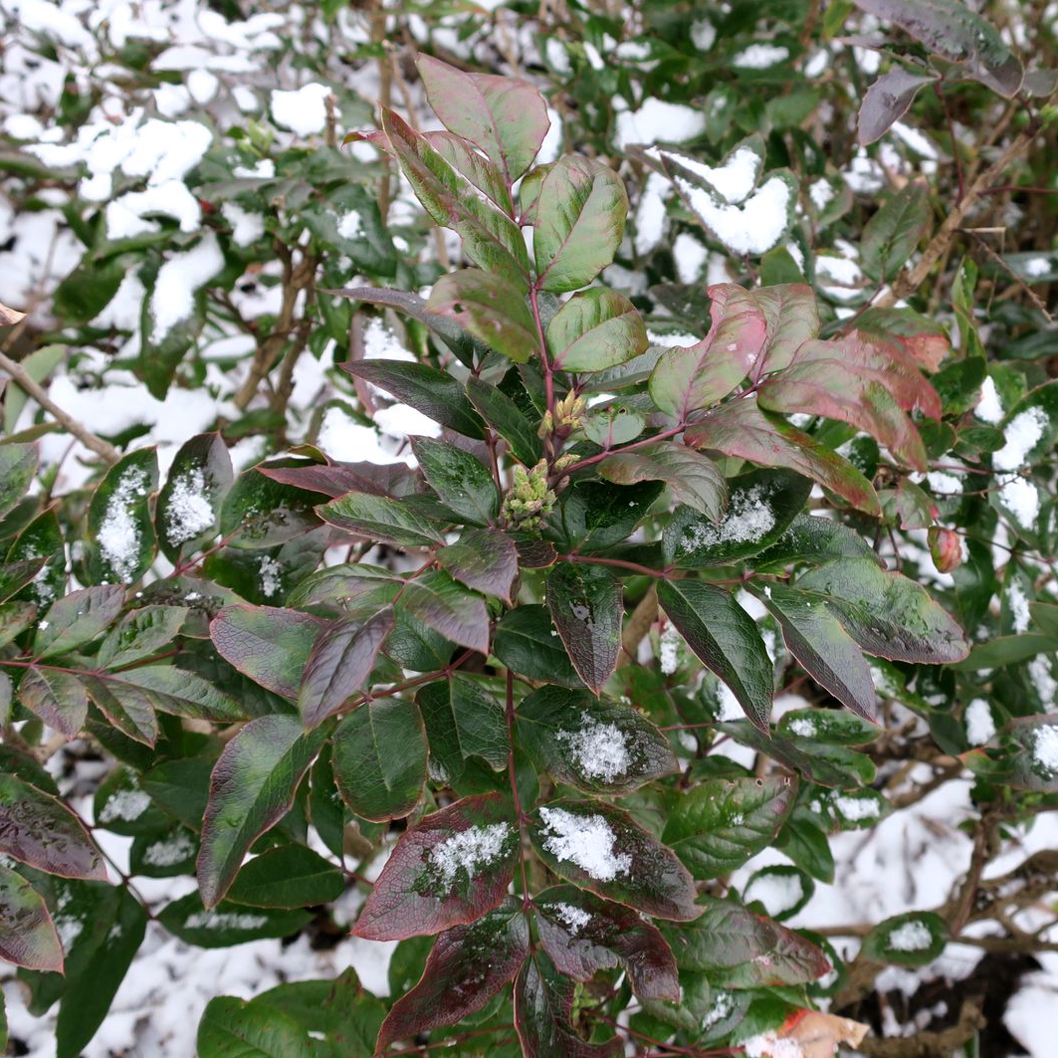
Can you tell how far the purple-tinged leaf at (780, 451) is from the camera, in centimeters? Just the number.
40.2
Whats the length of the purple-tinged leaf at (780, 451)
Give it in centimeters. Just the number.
6.0
